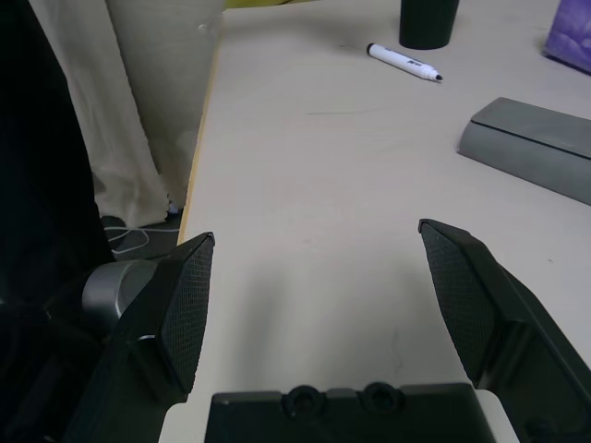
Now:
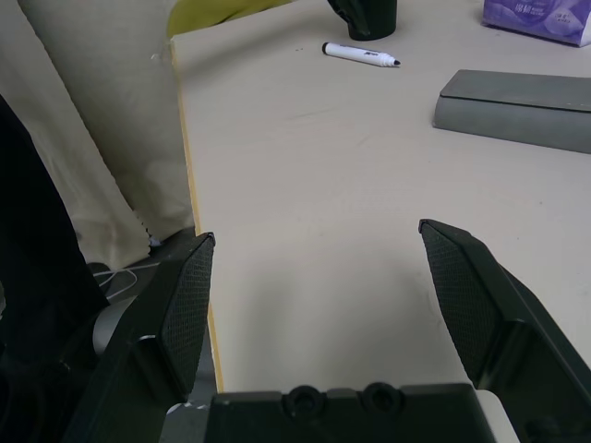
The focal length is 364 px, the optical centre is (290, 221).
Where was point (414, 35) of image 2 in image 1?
[466, 52]
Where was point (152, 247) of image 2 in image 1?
[170, 213]
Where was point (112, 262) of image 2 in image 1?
[129, 219]
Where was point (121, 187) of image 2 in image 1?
[151, 149]
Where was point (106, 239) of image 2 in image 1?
[128, 196]
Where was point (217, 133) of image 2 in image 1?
[238, 115]
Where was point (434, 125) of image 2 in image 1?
[458, 151]
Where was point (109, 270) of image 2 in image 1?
[124, 227]
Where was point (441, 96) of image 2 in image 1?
[472, 121]
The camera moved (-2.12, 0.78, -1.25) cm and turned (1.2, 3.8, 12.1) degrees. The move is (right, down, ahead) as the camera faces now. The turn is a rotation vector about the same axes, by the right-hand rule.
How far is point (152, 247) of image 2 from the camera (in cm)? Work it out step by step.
Same point in image 1: (170, 213)
Lens distortion: small
With the camera's turn undone = (170, 213) rotated by (-1.2, -3.8, -12.1) degrees = (145, 249)
Disparity in x = 145 − 152 = -7 px, too small to triangulate
Depth ≈ 135.8 cm
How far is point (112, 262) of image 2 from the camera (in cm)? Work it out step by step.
Same point in image 1: (129, 219)
Lens distortion: small
With the camera's turn undone = (129, 219) rotated by (-1.2, -3.8, -12.1) degrees = (103, 264)
Disparity in x = 103 − 112 = -9 px, too small to triangulate
Depth ≈ 129.4 cm
